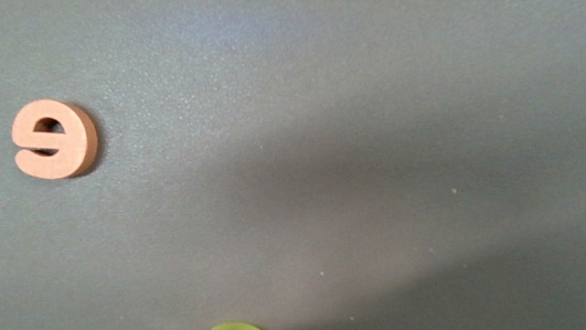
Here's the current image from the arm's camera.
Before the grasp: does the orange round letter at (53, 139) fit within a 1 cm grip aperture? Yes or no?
No
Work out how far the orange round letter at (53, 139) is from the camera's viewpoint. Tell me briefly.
Approximately 13.8 cm.
